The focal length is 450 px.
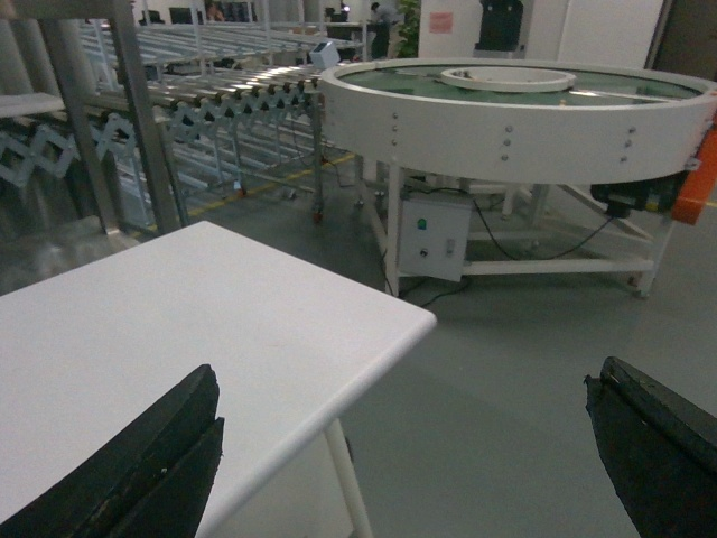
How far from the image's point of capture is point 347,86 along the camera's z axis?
1696mm

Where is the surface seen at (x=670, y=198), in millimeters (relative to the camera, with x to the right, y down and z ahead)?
(1109, -291, 1657)

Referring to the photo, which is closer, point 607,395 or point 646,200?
point 607,395

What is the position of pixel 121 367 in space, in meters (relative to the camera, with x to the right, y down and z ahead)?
(-0.271, 0.098, 0.498)

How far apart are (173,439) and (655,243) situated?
2.189 m

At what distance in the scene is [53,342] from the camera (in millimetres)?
539

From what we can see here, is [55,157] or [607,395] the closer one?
[607,395]

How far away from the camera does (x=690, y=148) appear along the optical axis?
156.9 cm

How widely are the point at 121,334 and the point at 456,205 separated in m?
1.307

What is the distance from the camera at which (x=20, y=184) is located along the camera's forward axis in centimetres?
129.7

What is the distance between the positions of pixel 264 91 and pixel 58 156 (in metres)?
1.002

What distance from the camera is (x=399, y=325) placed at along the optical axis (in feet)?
1.803

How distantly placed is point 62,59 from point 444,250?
1.300 m

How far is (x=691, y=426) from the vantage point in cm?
7.4

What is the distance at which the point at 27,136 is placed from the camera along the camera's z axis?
1285 mm

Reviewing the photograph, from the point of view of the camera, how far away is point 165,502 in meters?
0.078

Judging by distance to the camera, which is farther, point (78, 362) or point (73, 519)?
point (78, 362)

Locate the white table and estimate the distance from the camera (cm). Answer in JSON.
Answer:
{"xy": [168, 326], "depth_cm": 56.2}
